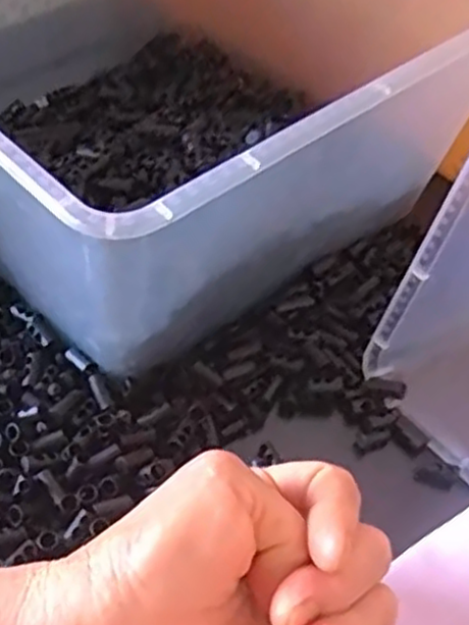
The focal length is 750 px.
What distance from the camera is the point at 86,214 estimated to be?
268 millimetres

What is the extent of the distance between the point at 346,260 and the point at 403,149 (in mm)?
66

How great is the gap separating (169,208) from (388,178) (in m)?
0.187

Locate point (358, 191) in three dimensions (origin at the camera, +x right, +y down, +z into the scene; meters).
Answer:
(0.062, -0.060, 0.409)

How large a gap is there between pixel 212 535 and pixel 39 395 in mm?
154

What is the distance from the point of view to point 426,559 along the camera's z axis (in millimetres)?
332

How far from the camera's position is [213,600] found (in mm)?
238

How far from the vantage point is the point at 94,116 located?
53.6 centimetres

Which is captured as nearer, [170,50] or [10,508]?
[10,508]

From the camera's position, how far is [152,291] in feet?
1.051

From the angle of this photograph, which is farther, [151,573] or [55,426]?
[55,426]

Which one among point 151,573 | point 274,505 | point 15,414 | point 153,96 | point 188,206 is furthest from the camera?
point 153,96

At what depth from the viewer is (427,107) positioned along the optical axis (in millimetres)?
397

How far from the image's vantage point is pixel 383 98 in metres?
0.337

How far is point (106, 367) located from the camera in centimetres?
36.8

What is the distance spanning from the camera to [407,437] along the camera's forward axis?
0.388 metres

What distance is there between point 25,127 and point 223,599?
395 millimetres

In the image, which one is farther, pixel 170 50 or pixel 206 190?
pixel 170 50

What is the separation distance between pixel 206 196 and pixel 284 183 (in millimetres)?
57

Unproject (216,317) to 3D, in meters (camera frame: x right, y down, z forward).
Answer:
(-0.010, 0.003, 0.390)

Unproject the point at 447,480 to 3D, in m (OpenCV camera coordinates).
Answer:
(0.102, 0.082, 0.374)

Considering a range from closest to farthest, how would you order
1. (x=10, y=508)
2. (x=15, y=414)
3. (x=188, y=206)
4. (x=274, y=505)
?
(x=274, y=505) → (x=188, y=206) → (x=10, y=508) → (x=15, y=414)

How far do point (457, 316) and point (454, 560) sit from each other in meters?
0.132
